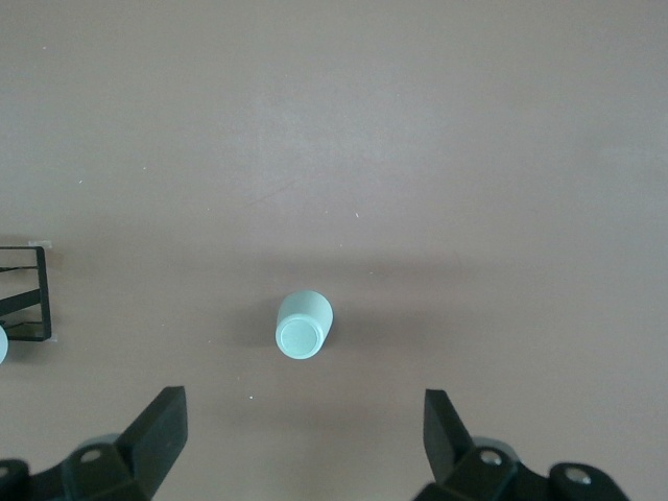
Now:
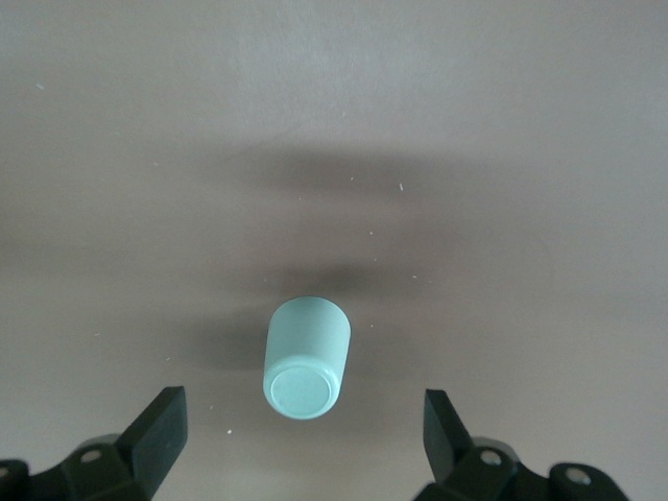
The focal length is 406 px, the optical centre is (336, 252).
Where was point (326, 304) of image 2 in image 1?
[319, 295]
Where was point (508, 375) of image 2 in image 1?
[445, 342]
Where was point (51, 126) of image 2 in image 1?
[148, 189]
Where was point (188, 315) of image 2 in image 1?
[225, 308]
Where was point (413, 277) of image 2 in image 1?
[371, 273]
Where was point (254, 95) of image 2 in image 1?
[268, 166]
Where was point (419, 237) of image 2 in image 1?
[372, 246]
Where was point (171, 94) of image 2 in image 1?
[220, 168]
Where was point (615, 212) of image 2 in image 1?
[493, 224]
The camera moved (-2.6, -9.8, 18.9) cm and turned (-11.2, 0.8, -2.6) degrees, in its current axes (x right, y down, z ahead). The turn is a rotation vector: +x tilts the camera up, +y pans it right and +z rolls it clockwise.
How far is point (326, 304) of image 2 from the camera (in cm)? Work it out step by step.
Same point in image 1: (319, 295)
Lens distortion: small
Without the rotation = (319, 295) rotated by (11.2, -0.8, 2.6) degrees = (313, 214)
Parallax in y = 214 − 304 = -90 px
Pixels from centre = 214 − 252 = -38 px
Depth = (focal length × move down − pixels from centre × move ahead) ÷ parallax = (406 × (-9.8) − (-38) × 18.9) ÷ (-90) = (-3978.8 − (-718.2)) ÷ (-90) = -3260.6 ÷ (-90) = 36.2 cm
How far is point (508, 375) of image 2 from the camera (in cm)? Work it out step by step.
Same point in image 1: (445, 342)
Lens distortion: small
Without the rotation = (445, 342) rotated by (11.2, -0.8, 2.6) degrees = (434, 266)
Parallax in y = 266 − 375 = -109 px
Pixels from centre = 266 − 252 = 14 px
Depth = (focal length × move down − pixels from centre × move ahead) ÷ parallax = (406 × (-9.8) − 14 × 18.9) ÷ (-109) = (-3978.8 − 264.6) ÷ (-109) = -4243.4 ÷ (-109) = 38.9 cm
